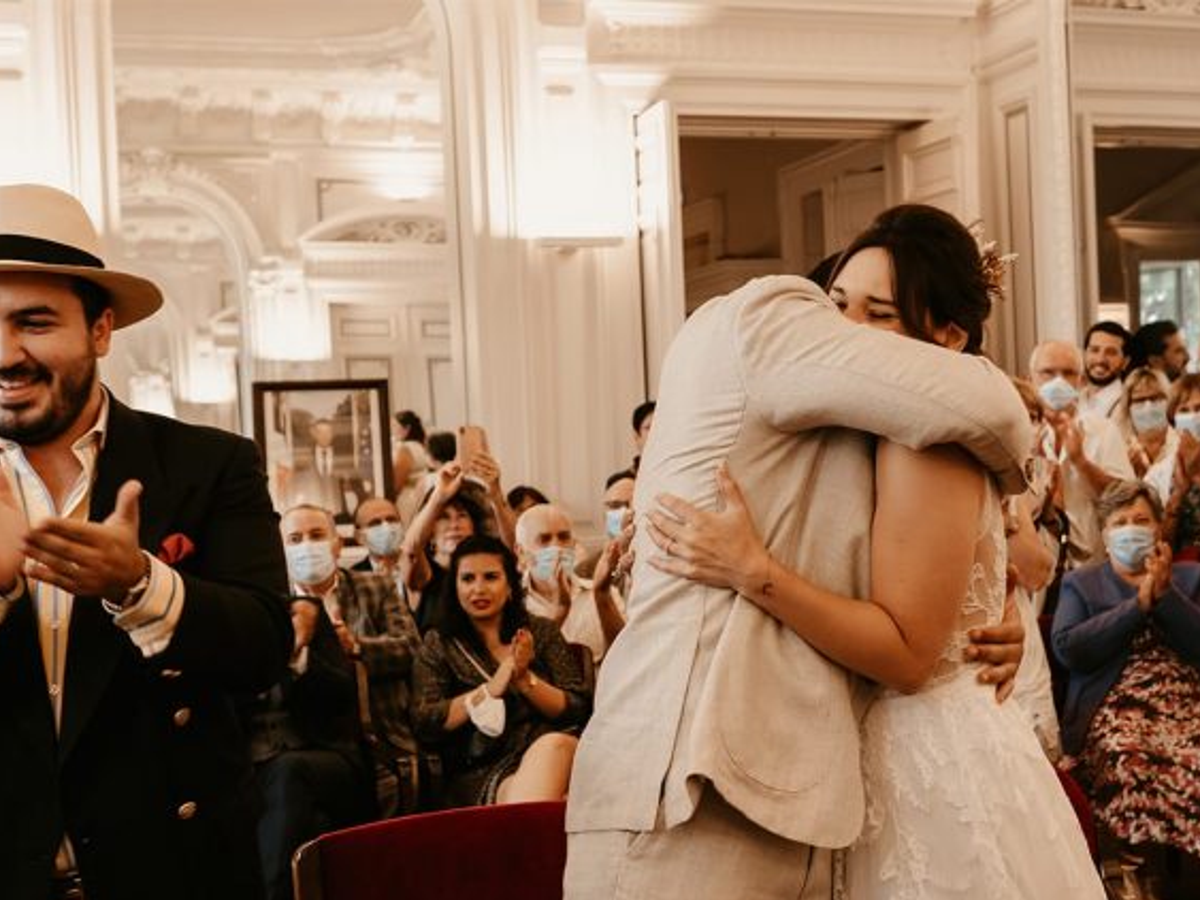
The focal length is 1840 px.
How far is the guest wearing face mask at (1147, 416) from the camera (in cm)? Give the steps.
Endpoints: (1145, 368), (1142, 478)
Real size: about 39.4 cm
Size in pixels = sqrt((1145 - 1142)^2 + (478 - 368)^2) = 110 px
Distance = focal length * real size / size in pixels = 1840 * 39.4 / 110 = 659.1 cm
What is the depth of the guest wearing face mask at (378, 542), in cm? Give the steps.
Endpoints: (380, 497), (380, 575)
Real size: about 25.0 cm
Size in pixels = 575 - 497 = 78 px
Distance = focal length * real size / size in pixels = 1840 * 25.0 / 78 = 589.7 cm
